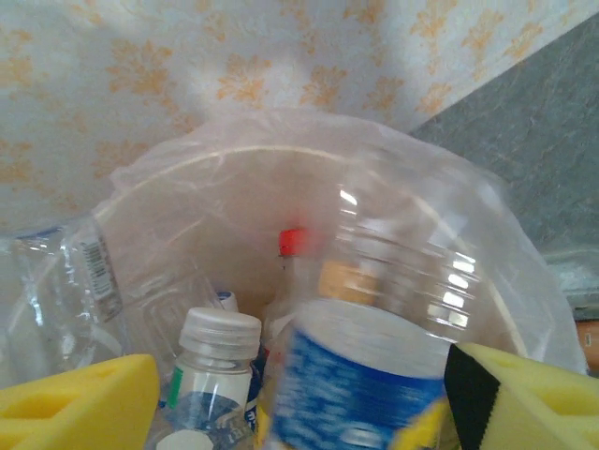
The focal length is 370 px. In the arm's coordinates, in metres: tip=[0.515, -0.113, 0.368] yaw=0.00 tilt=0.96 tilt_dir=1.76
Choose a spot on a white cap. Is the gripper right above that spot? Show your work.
White cap: pixel (212, 333)
Spot straight below the gripper: (389, 405)
Error right in the image ≈ -0.063 m
Error up in the image ≈ 0.024 m
Image right, in the arm's axes = (cos(yaw), sin(yaw)) = (cos(0.00), sin(0.00)) = (1.000, 0.000)
Image up, in the arm's axes = (-sin(yaw), cos(yaw)) = (0.000, 1.000)
Move = error right × image right + error up × image up = -0.063 × (1.000, 0.000) + 0.024 × (0.000, 1.000) = (-0.063, 0.024) m
Goal = tip + move = (0.515, -0.113) + (-0.063, 0.024) = (0.452, -0.089) m
Distance to move = √((-0.063)² + 0.024²) = 0.067 m
Lined up (within 0.02 m)? 0.067 ≥ 0.02, so no
